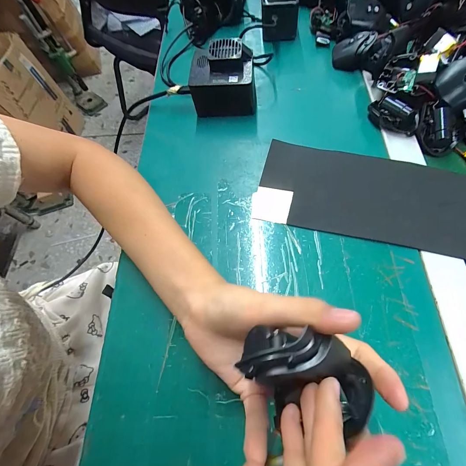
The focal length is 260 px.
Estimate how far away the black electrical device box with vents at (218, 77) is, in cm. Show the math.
Opposite edges: (222, 38), (222, 117)
True size ≈ 10.3 cm
Size in pixels = 117 − 38 = 79 px
Depth = focal length × true size / size in pixels = 260 × 10.3 / 79 = 33.9 cm
